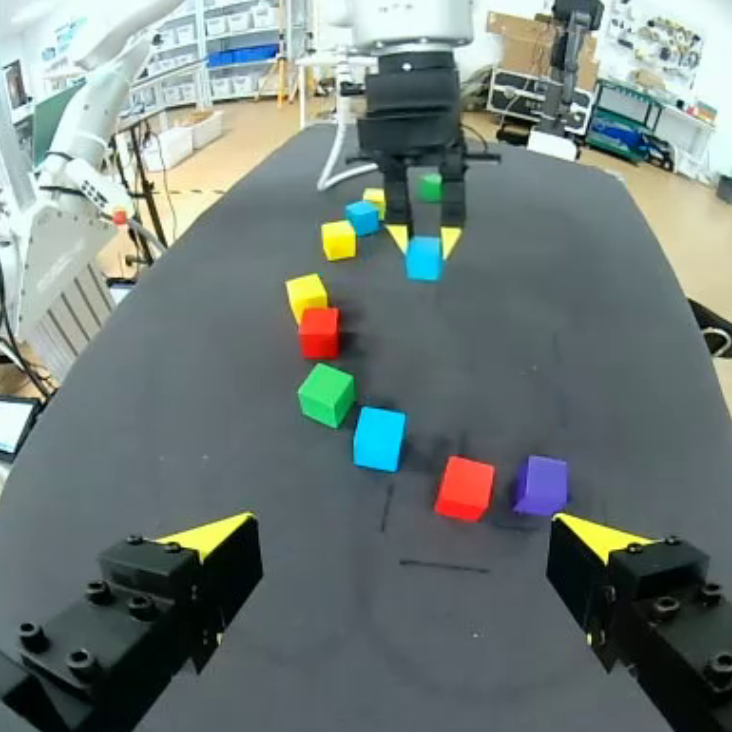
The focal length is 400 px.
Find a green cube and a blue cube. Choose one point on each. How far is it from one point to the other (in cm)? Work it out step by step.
Green cube: at (327, 392), depth ≈ 27.3 cm
Blue cube: at (379, 430), depth ≈ 25.7 cm
Difference across the image ≈ 4.4 cm
Depth difference = 27.3 − 25.7 = 1.6 cm
Straight-line distance = √(difference across the image² + depth difference²) = √(4.4² + 1.6²) = 4.7 cm
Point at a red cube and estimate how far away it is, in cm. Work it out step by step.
Location: (468, 483)
Opposite edges: (441, 483), (490, 496)
Size in pixels = √((490 − 441)² + (496 − 483)²) = 51 px
Actual size ≈ 3.1 cm
Distance from the camera = focal length × actual size ÷ size in pixels = 400 × 3.1 ÷ 51 = 24.3 cm
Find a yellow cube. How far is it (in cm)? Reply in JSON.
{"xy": [307, 293], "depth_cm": 33.6}
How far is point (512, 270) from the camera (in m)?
0.427
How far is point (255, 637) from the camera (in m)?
0.191
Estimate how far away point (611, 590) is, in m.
0.070
